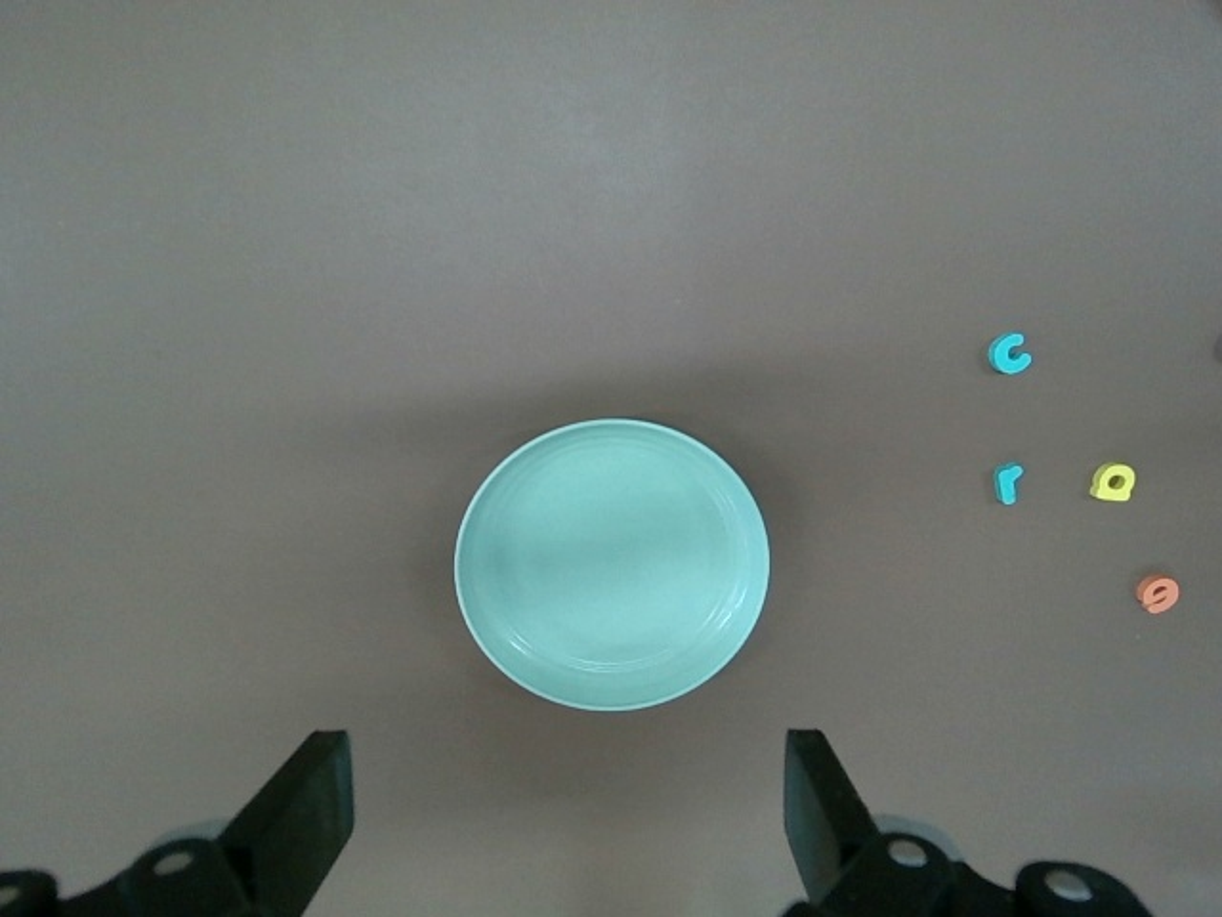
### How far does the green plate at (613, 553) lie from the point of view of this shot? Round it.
In camera coordinates, the green plate at (613, 553) has a depth of 0.48 m.

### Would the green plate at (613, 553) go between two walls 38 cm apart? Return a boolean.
True

